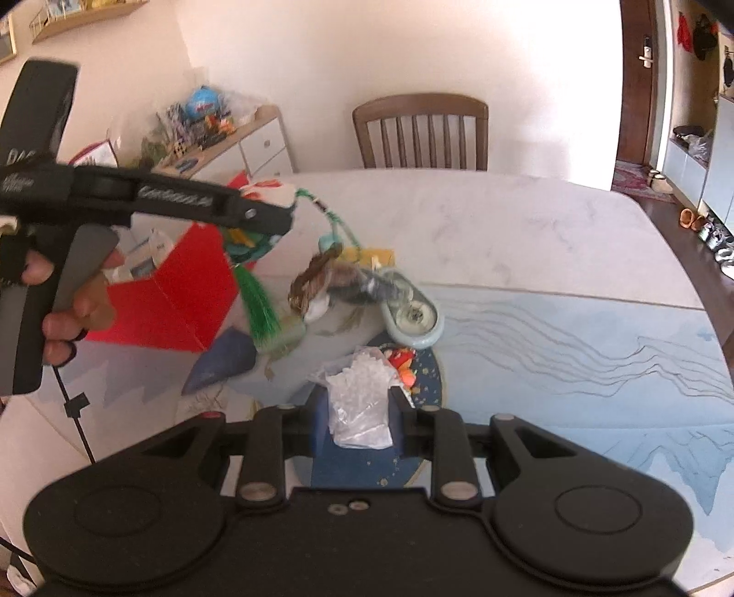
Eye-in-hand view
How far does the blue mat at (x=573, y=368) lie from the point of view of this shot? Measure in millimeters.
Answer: 244 millimeters
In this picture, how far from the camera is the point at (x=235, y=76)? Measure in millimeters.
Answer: 1049 millimeters
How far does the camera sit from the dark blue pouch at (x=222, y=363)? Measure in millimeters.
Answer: 319 millimeters
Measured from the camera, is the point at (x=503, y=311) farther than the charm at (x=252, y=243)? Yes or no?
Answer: yes
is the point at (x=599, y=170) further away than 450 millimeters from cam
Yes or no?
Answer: yes
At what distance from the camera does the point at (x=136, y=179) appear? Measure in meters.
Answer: 0.114 meters
